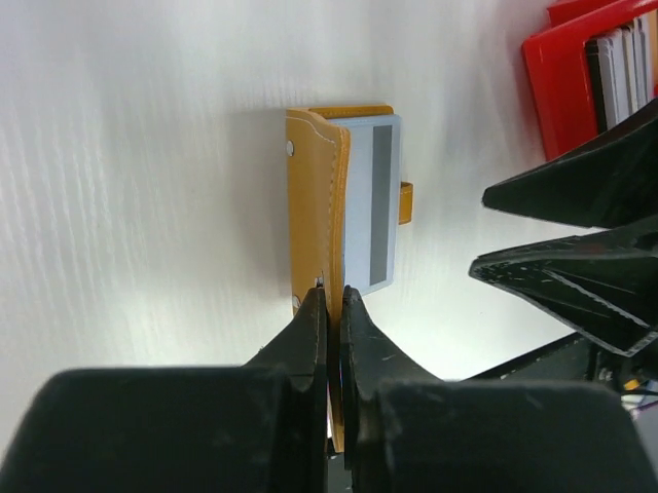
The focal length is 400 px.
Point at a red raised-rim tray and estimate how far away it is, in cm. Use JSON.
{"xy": [560, 92], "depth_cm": 23.3}
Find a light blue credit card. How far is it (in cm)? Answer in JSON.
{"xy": [368, 195], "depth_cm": 20.1}
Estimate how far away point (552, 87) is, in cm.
23.2
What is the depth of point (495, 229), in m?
0.289
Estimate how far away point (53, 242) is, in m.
0.161
